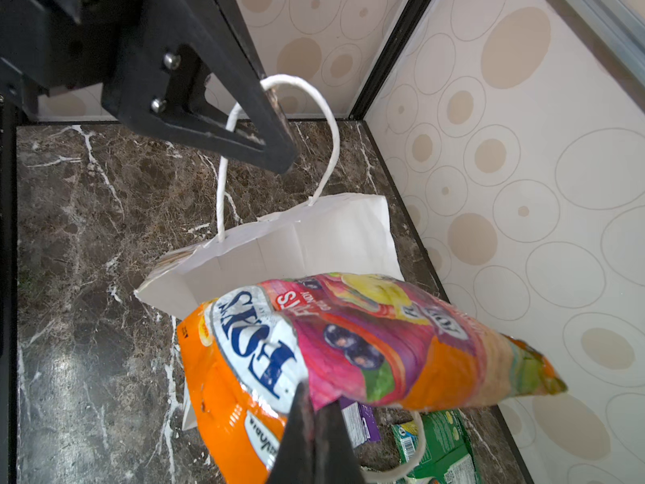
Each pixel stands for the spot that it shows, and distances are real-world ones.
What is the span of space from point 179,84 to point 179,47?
19 mm

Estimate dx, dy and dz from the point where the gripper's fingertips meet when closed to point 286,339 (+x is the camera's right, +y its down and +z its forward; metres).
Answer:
(-0.009, -0.016, 0.004)

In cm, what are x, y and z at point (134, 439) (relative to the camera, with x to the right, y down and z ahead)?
(-24.3, 23.9, 34.5)

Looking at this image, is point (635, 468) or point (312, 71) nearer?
point (635, 468)

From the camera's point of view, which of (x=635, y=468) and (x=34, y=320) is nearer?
(x=34, y=320)

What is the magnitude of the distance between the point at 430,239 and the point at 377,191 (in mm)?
169

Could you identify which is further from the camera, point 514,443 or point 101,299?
point 514,443

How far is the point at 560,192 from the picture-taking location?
1.428 feet

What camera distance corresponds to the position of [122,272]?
41.0cm

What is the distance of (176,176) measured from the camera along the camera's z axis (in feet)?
1.636

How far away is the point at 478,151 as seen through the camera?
0.532m

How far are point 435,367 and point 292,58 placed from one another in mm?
644

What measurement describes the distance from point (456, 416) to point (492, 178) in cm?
41.3

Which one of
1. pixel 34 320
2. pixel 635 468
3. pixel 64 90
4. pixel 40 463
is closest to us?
pixel 64 90

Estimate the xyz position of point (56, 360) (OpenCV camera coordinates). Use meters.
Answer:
(-0.349, 0.145, 0.346)

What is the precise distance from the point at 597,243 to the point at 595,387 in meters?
0.219

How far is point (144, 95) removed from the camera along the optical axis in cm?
11.6

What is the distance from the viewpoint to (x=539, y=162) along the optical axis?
1.480 feet

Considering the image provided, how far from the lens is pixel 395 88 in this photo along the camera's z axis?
67.4cm

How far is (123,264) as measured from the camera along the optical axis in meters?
0.414

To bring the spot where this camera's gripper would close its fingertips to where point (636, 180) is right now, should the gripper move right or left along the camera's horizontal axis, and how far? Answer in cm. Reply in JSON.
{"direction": "right", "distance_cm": 41.1}

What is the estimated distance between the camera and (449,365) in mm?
106

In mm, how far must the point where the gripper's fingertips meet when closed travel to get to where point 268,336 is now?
25

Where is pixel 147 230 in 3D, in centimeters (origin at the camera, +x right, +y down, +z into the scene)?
(-29.4, -1.9, 44.6)

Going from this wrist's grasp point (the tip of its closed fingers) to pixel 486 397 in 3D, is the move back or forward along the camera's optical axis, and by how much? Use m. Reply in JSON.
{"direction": "forward", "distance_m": 0.025}

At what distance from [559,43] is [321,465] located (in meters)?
0.578

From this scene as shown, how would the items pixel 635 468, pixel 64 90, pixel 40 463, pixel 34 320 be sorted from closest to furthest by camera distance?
pixel 64 90 → pixel 40 463 → pixel 34 320 → pixel 635 468
